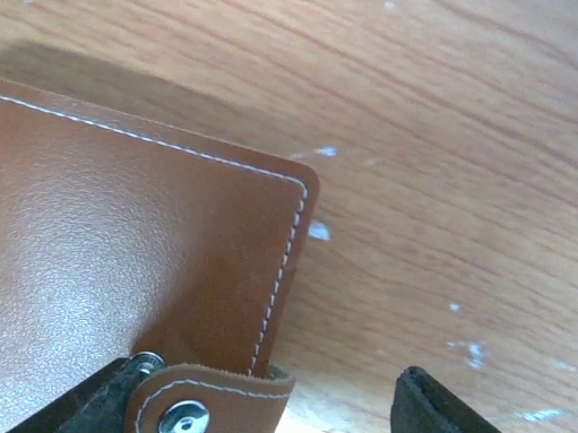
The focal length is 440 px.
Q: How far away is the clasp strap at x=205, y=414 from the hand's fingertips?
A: 0.8 inches
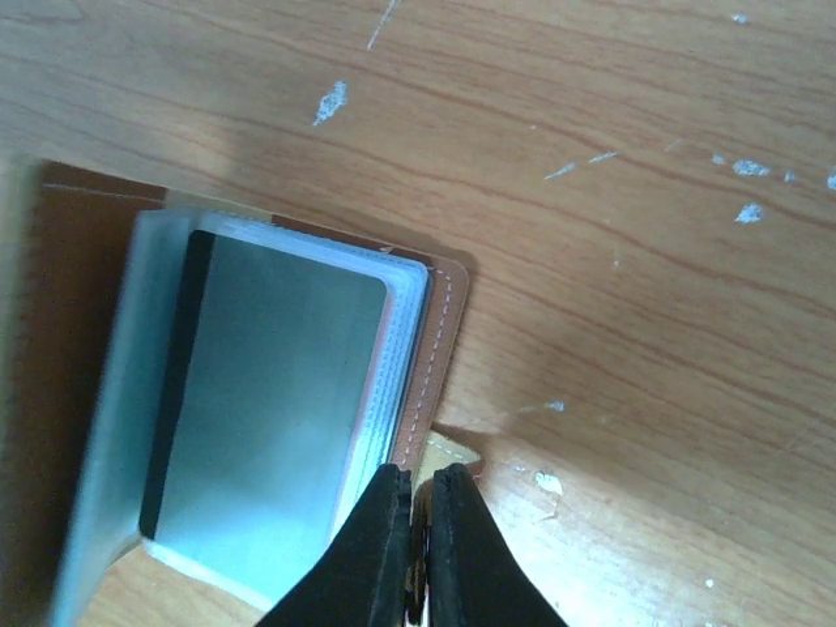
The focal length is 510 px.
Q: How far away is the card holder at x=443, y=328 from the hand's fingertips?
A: 1.6 inches
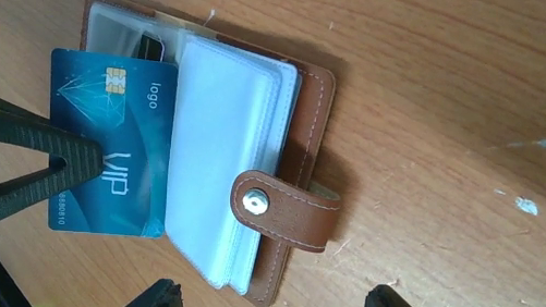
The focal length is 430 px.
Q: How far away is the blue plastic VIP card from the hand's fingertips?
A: 4.8 inches
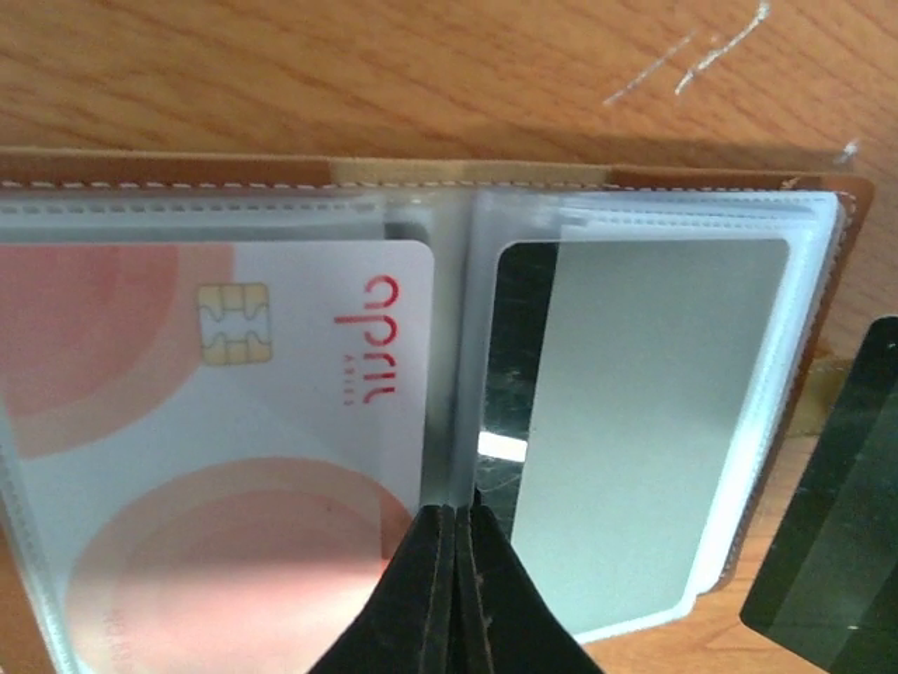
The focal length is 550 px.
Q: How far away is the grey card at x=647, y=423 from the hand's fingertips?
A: 1.6 inches
